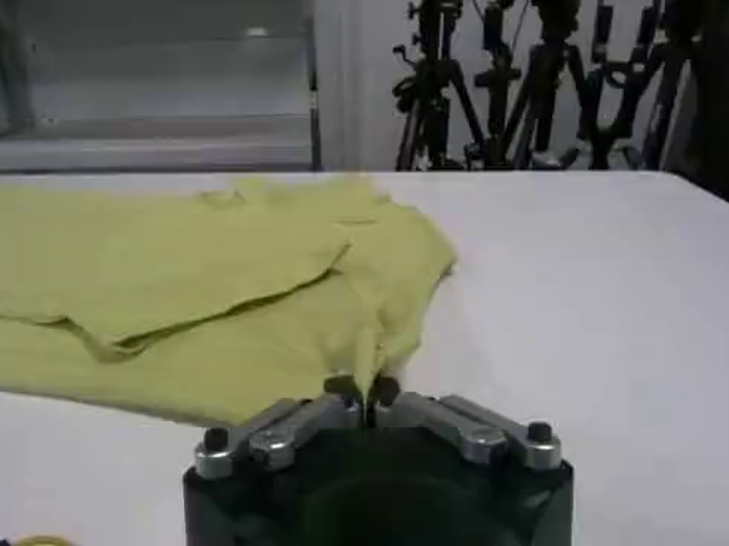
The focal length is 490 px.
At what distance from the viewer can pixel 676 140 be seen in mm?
1113

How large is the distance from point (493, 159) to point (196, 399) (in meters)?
1.044

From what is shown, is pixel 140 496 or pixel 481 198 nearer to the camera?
pixel 140 496

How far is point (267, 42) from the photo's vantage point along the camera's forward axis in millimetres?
1294

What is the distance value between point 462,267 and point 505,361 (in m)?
0.111

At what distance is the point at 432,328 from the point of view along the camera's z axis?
28.0 cm

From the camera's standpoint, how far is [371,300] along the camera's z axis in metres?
0.301

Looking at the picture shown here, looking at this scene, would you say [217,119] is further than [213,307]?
Yes

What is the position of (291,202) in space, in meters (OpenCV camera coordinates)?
(-0.072, -0.069, 0.485)

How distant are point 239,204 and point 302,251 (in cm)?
15.0

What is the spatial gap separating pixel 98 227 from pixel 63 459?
291 millimetres

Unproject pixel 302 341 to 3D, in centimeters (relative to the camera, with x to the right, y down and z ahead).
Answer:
(-3.4, 3.7, 26.6)

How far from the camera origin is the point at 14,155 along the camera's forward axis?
1.077 m

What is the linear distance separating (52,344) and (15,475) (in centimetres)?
10.0

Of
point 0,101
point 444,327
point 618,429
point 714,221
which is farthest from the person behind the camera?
point 0,101

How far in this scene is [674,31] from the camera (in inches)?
42.22

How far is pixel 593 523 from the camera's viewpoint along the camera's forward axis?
0.543ft

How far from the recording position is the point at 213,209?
47.0 cm

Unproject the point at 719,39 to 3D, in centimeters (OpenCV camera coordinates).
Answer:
(48.1, -31.7, 68.1)

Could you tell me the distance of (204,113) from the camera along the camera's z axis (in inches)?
54.31

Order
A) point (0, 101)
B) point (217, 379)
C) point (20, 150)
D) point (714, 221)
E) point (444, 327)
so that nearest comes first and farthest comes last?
point (217, 379) < point (444, 327) < point (714, 221) < point (20, 150) < point (0, 101)

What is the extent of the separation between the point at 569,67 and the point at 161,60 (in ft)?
3.430

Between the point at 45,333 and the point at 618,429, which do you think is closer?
the point at 618,429
